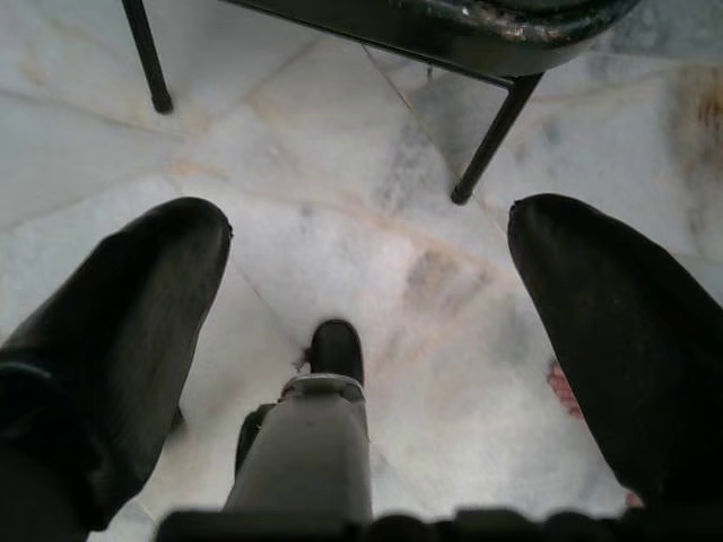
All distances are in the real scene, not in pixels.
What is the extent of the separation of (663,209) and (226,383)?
65.5 centimetres

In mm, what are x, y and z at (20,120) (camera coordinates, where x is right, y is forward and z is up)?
(-463, 622, 195)

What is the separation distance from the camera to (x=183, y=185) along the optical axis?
2.045 feet

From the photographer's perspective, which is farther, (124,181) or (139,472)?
(124,181)

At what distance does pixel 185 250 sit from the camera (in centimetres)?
8.1

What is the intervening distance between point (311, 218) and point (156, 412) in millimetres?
561

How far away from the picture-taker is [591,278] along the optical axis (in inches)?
2.96

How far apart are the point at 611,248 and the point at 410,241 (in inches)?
21.89

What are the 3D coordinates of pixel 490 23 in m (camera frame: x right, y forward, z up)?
(0.063, 0.221, 0.117)

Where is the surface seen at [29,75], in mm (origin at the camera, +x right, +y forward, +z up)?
(-450, 622, 257)

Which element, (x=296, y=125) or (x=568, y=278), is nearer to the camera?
(x=568, y=278)

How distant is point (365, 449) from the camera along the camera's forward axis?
22.7cm

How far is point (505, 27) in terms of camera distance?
8.74 inches

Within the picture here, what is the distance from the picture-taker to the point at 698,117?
64.3cm

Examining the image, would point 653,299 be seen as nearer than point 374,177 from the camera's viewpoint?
Yes

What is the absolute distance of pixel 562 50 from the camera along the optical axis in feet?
0.739

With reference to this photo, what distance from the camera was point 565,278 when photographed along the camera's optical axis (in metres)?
0.083

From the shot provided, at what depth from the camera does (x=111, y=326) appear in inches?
2.41

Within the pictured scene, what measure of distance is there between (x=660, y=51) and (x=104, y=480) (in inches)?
31.62

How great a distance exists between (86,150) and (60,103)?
73mm

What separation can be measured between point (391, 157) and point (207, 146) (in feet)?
0.824
